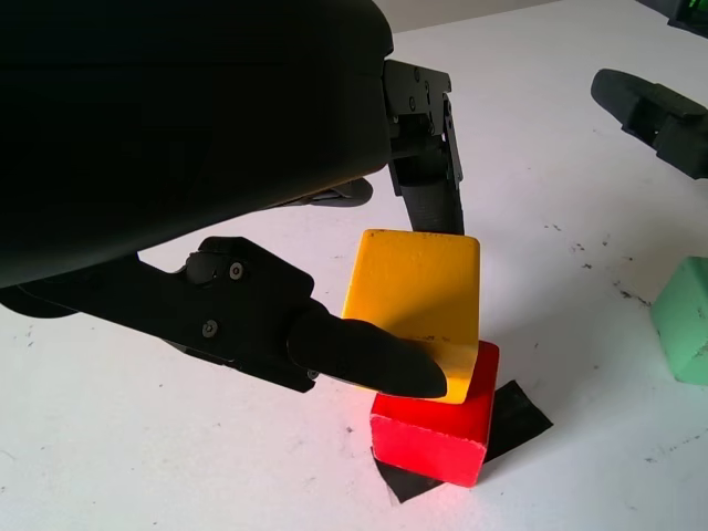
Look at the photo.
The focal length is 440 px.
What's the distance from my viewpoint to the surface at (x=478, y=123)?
approximately 39 cm
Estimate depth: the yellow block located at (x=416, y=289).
approximately 14 cm
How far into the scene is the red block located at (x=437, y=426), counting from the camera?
approximately 16 cm
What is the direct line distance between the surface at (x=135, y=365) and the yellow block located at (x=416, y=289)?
approximately 19 cm
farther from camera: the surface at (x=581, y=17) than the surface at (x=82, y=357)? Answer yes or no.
yes
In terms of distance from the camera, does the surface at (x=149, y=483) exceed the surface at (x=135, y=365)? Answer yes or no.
no
